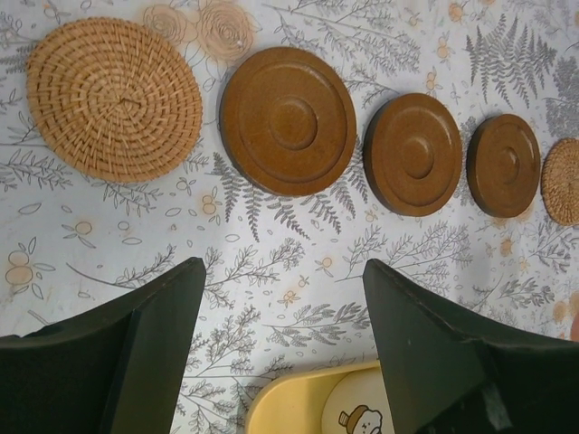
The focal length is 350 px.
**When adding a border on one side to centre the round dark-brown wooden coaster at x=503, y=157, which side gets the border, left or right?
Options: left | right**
right

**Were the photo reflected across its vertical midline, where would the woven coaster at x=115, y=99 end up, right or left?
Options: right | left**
right

